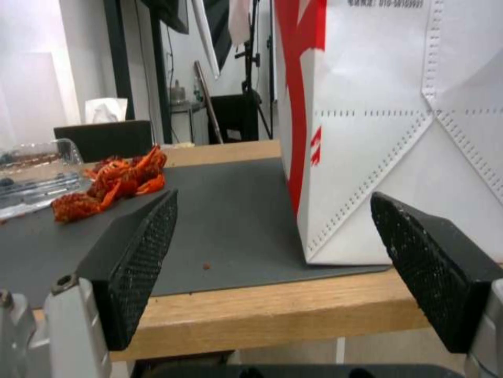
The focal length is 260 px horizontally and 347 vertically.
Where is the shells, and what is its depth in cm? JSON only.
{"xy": [115, 181], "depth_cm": 41.5}
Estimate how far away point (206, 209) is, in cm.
35.6
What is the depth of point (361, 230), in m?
0.198
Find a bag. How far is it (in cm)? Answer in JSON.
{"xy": [393, 131], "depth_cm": 17.8}
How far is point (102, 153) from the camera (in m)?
0.723
